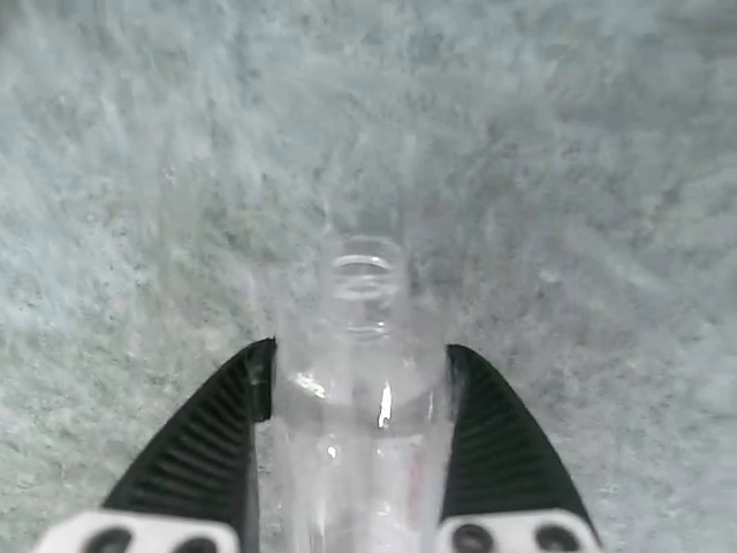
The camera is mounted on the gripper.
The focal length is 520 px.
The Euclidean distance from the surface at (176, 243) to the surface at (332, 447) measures 66 millimetres.
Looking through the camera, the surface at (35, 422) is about 176 millimetres away.
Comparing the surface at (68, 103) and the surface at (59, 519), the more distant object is the surface at (59, 519).
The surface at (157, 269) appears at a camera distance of 141 millimetres.
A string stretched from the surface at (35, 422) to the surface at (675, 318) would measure 200 millimetres.
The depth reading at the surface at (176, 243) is 136 millimetres.
